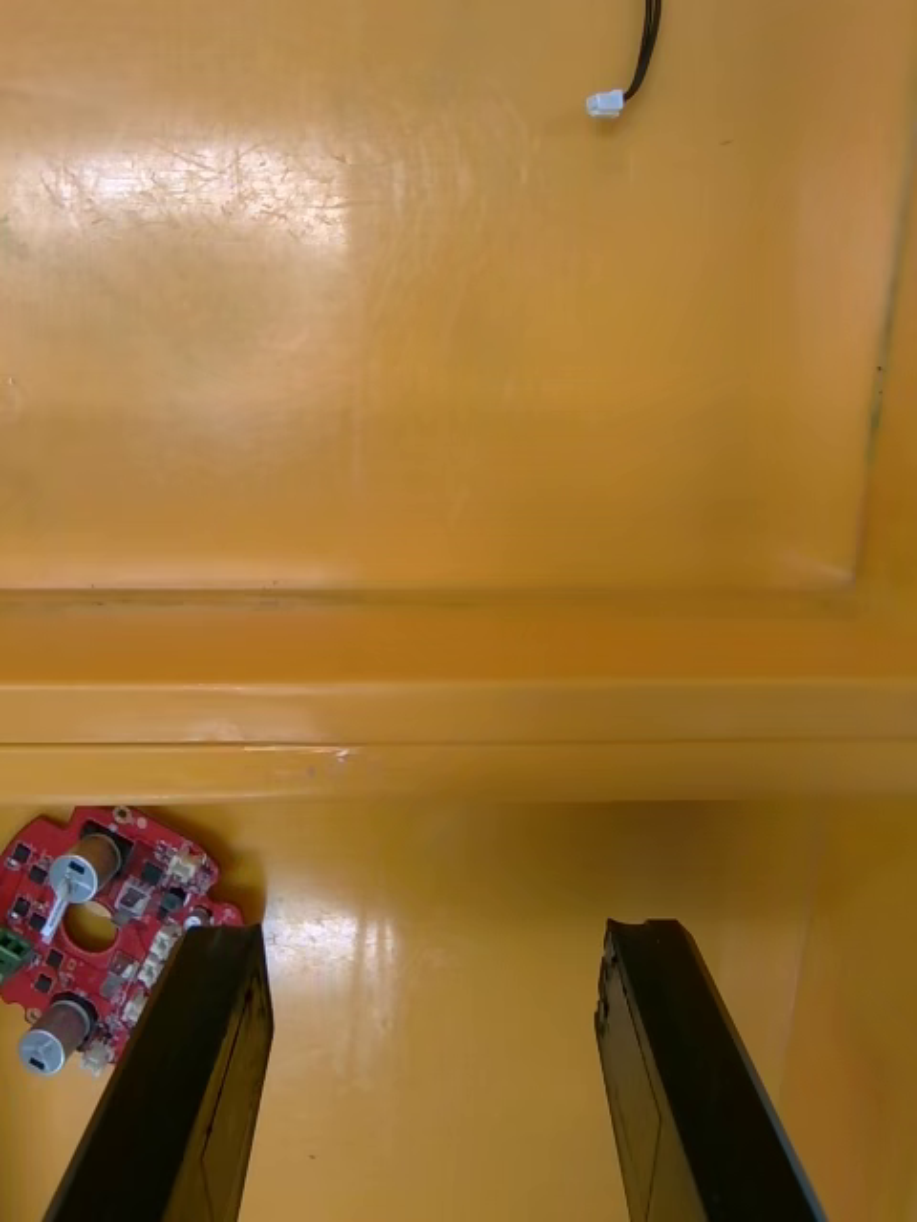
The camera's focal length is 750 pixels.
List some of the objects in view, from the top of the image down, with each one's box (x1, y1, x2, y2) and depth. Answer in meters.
1. black cable white connector: [586, 0, 663, 118]; 0.187 m
2. red circuit board: [0, 808, 243, 1071]; 0.236 m

